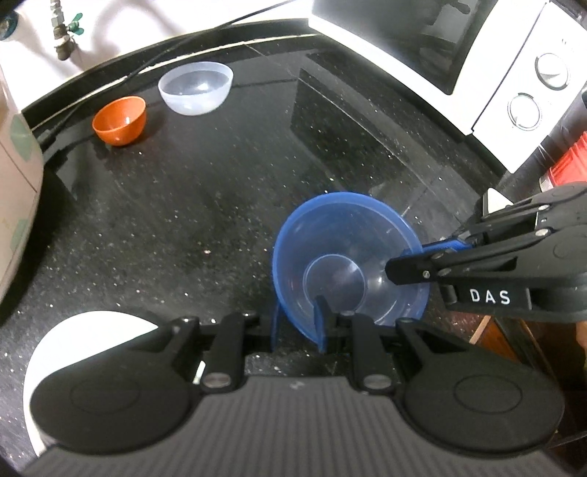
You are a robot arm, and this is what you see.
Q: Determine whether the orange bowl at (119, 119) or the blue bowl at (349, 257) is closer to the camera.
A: the blue bowl
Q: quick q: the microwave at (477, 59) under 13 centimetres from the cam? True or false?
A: false
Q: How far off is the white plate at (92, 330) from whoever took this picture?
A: 14.5 centimetres
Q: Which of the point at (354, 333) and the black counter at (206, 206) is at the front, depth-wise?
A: the point at (354, 333)
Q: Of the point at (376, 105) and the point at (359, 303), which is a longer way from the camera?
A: the point at (376, 105)
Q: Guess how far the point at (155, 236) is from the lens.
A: 20.8 centimetres
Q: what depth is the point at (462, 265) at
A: 10.4 centimetres
